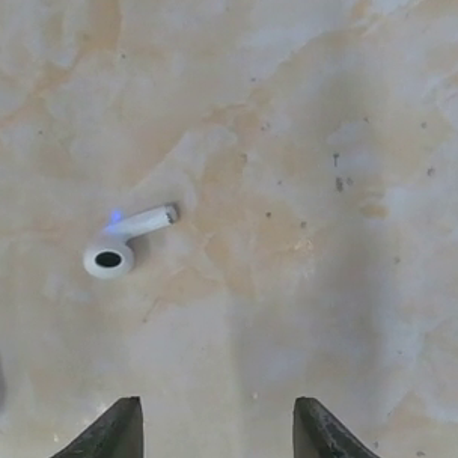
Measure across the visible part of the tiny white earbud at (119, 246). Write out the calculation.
Physical span ~ 3.2 cm
Edge pixels: (91, 275), (161, 206)
Span in the image = sqrt((161 - 91)**2 + (275 - 206)**2) = 98 px
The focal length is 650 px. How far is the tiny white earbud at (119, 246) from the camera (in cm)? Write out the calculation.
Depth = focal length * physical span / span in the image = 650 * 3.2 / 98 = 21.2 cm
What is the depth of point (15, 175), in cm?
21.2
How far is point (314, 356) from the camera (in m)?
0.194
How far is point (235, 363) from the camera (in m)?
0.201
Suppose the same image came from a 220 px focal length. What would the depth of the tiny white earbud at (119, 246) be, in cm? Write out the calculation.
Depth = focal length * physical span / span in the image = 220 * 3.2 / 98 = 7.2 cm
